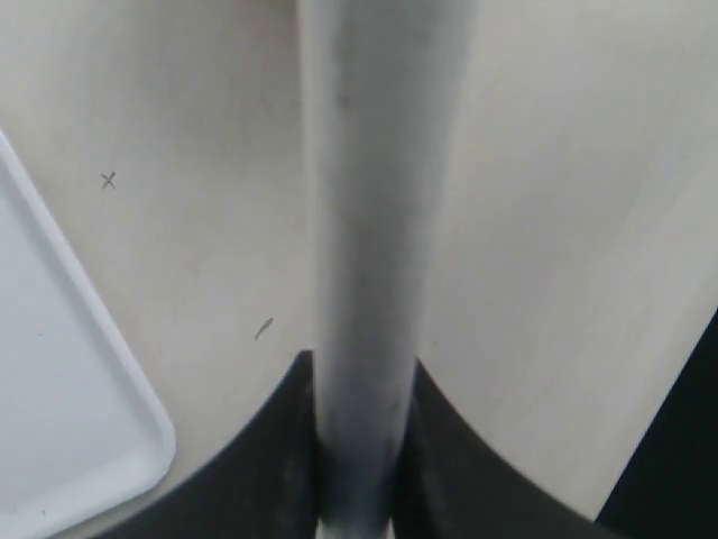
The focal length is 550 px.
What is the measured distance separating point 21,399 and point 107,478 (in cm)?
5.9

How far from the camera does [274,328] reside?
28.6 centimetres

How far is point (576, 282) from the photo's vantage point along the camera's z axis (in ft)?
0.95

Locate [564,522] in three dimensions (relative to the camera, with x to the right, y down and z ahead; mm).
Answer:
(23, 31, 62)

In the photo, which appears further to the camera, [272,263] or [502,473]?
[272,263]

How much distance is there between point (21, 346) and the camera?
0.28 metres

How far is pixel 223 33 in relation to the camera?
26.2cm

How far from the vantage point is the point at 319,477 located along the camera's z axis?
0.316 ft

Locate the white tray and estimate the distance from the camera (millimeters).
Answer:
(45, 382), 282 millimeters

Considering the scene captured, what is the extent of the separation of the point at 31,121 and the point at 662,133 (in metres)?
0.31

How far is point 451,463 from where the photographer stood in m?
0.08

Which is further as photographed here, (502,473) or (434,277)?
(434,277)

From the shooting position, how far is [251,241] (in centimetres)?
27.8

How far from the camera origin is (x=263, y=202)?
275 millimetres

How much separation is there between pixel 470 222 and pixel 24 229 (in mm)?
219

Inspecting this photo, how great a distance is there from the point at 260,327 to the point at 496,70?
0.572ft

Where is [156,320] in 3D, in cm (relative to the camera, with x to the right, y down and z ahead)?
(-10.2, 3.8, 28.1)

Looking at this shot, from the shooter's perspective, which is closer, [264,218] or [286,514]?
[286,514]
